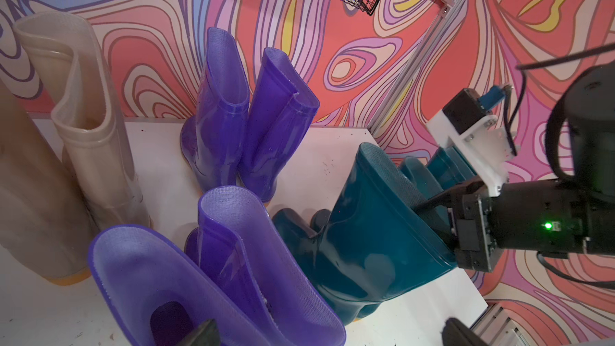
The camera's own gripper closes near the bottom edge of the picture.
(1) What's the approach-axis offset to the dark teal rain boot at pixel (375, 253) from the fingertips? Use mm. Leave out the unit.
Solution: 158
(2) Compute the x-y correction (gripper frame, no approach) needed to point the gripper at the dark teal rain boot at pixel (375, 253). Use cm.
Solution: right 5.5 and down 8.8
